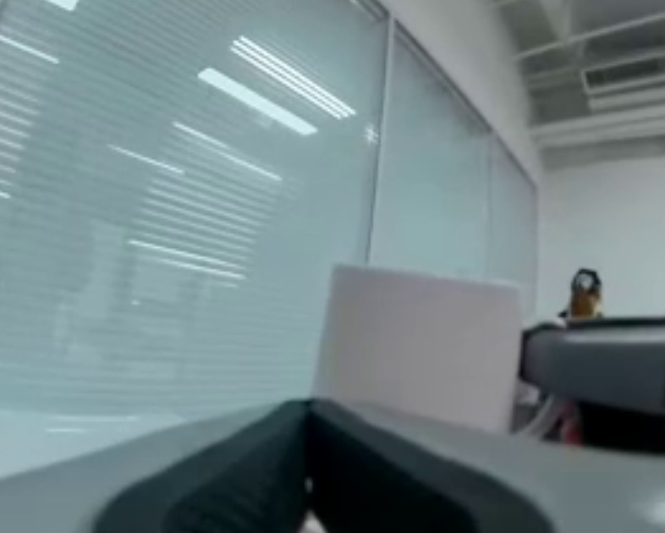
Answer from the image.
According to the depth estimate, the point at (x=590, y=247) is 2.994 m from the camera.
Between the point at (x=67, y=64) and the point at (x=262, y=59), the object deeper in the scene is the point at (x=262, y=59).
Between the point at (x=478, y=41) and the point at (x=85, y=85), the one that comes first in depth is the point at (x=85, y=85).
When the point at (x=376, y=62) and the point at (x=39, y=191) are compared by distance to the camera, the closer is the point at (x=39, y=191).
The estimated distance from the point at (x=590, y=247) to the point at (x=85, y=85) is 3.589 m.
